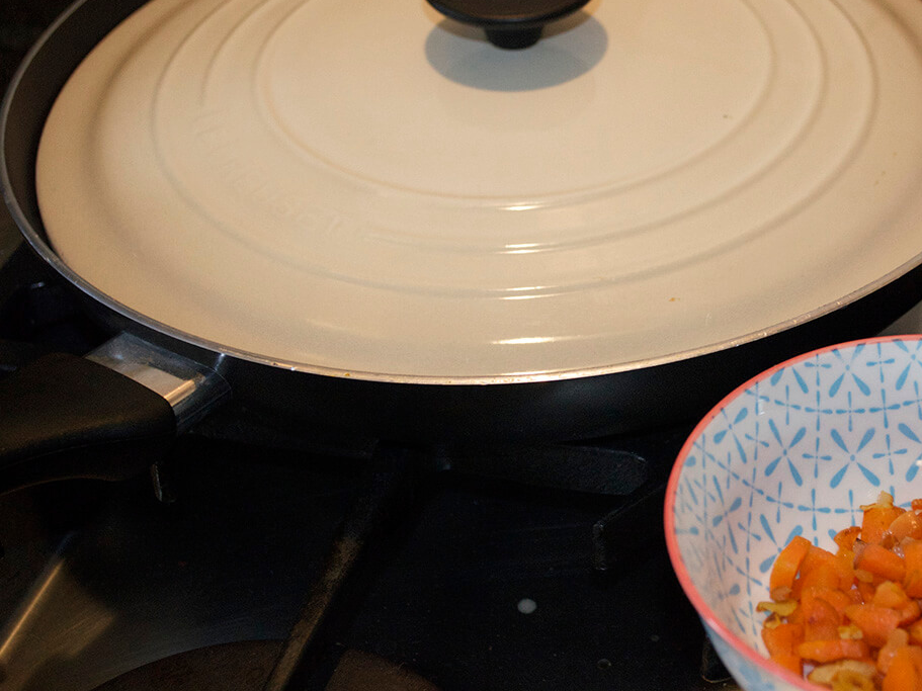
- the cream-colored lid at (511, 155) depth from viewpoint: 44.4 centimeters
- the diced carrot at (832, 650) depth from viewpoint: 35.4 centimeters
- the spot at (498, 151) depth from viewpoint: 44.5 centimeters
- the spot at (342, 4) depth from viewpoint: 51.1 centimeters
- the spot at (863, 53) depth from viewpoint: 48.3 centimeters
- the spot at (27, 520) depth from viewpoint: 45.5 centimeters
